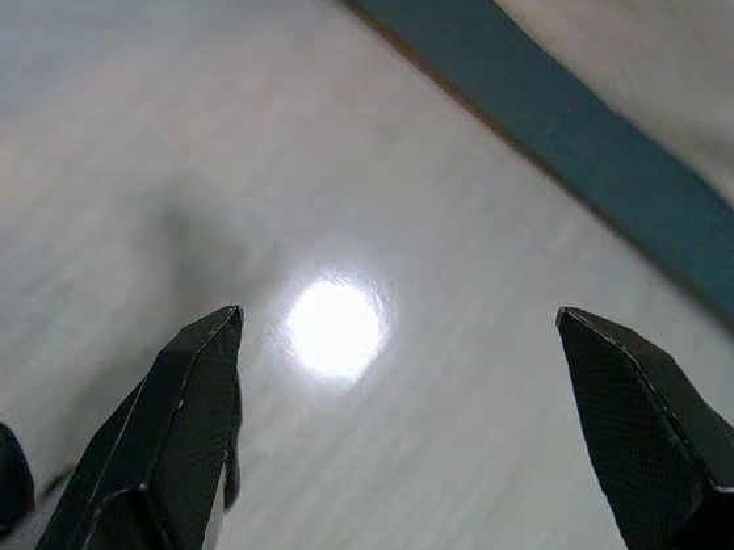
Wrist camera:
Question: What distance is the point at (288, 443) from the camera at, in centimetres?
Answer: About 64.6 centimetres from the camera.

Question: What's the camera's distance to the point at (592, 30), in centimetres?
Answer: It's 40.0 centimetres away.

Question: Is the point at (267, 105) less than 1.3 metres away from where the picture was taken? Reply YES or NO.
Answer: YES

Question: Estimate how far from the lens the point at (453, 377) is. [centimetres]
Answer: Close to 69.4 centimetres.

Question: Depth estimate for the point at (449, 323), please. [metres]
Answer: Its depth is about 0.698 metres.

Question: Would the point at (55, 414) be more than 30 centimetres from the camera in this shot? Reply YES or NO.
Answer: YES

